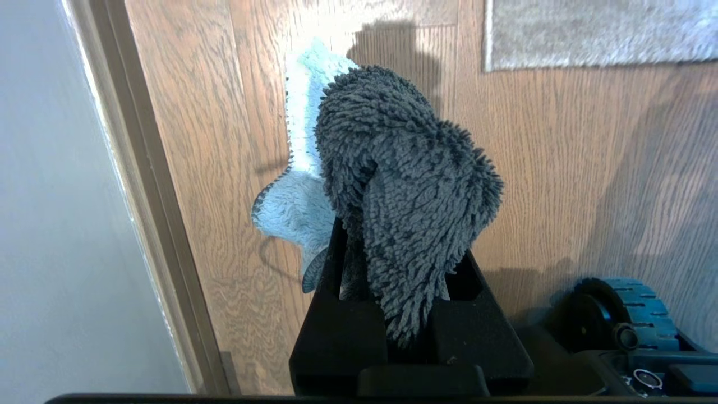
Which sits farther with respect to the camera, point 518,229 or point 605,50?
point 518,229

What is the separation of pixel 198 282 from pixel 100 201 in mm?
206

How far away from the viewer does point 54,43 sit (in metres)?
0.328

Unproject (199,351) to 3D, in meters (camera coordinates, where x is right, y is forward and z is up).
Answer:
(-0.236, 0.548, -0.210)

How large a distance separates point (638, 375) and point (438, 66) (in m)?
0.377

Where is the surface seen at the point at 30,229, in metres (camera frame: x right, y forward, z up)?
(-0.269, 0.300, -0.015)

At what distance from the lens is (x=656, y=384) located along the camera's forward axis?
340mm

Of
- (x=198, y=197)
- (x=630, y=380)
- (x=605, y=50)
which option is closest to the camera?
(x=630, y=380)

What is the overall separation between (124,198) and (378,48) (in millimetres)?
335

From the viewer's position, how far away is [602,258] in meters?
0.523

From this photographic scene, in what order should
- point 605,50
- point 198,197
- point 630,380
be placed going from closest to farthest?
point 630,380 → point 605,50 → point 198,197

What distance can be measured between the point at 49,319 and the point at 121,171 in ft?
0.539

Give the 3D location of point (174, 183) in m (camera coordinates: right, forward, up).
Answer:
(-0.244, 0.488, 0.036)

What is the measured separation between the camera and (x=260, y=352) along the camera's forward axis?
60.9cm

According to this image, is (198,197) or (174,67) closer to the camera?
(174,67)

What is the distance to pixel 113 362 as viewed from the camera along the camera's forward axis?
395mm

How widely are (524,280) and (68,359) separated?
55.3 cm

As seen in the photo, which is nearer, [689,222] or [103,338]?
[103,338]

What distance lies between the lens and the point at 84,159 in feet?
1.180

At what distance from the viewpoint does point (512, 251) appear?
0.521 m

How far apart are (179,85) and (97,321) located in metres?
0.276

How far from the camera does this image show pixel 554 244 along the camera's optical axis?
0.516 meters

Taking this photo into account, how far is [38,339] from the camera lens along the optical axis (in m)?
0.307
